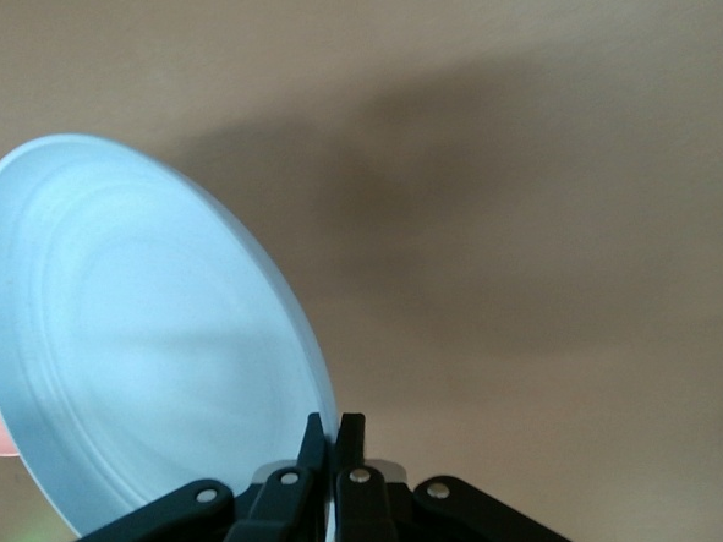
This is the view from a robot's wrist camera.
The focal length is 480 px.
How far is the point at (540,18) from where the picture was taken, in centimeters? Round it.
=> Approximately 26 cm.
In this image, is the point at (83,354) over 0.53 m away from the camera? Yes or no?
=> No.
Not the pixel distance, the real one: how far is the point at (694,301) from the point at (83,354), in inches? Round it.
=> Just about 14 in.
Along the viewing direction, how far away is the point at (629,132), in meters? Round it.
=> Its depth is about 0.27 m.
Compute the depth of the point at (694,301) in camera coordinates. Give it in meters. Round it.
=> I'd estimate 0.30 m.
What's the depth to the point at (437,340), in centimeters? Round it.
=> I'd say 36 cm.
